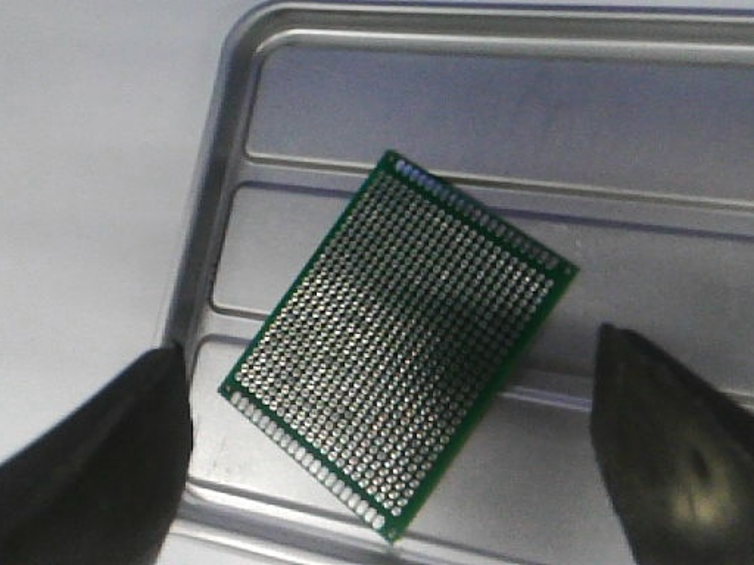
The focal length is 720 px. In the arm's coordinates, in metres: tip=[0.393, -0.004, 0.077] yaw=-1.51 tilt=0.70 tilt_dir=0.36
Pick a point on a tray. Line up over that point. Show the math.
Tray: pixel (670, 149)
Going straight down, the gripper lands at: (458, 400)
Error right in the picture ≈ 0.060 m
Error up in the picture ≈ 0.060 m
Picture right, in the arm's axes = (cos(yaw), sin(yaw)) = (cos(-1.51), sin(-1.51)) = (0.061, -0.998)
Picture up, in the arm's axes = (-sin(yaw), cos(yaw)) = (0.998, 0.061)
Move = error right × picture right + error up × picture up = 0.060 × (0.061, -0.998) + 0.060 × (0.998, 0.061) = (0.064, -0.056) m
Target = tip + move = (0.393, -0.004) + (0.064, -0.056) = (0.457, -0.060) m
Length of the move = √(0.064² + (-0.056)²) = 0.085 m
Lined up before the move (within 0.02 m)? 0.085 ≥ 0.02, so no
